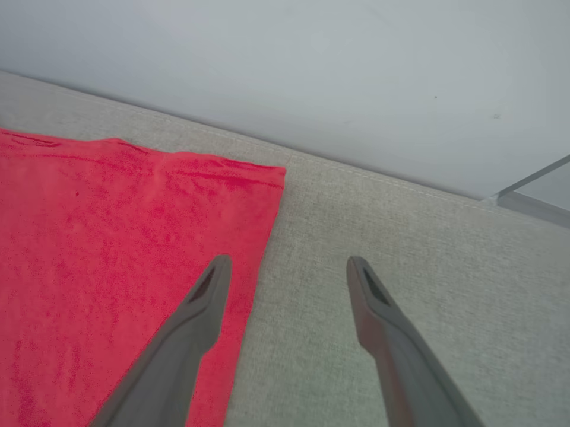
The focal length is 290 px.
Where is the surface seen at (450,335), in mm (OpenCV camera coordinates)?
(108, 80, 190)

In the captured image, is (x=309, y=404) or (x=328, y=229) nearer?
(x=309, y=404)

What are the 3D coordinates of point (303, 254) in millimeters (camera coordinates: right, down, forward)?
(12, 27, 197)

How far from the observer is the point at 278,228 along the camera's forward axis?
0.203 metres

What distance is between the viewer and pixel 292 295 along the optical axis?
186mm

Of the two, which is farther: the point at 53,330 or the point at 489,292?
the point at 489,292

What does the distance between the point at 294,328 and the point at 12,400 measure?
0.159 m

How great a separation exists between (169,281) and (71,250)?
0.224 ft

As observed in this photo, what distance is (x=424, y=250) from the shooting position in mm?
210

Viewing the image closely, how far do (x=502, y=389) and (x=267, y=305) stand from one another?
16.0 centimetres

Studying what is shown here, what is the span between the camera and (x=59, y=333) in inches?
6.61

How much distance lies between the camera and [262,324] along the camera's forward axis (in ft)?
0.583

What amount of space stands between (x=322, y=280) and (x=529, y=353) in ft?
0.486

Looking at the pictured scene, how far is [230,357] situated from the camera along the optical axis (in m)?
0.169

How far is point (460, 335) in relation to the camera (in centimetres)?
19.1

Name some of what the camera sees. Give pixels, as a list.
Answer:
- pale wall (320, 72)

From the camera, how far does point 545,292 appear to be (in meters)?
0.209
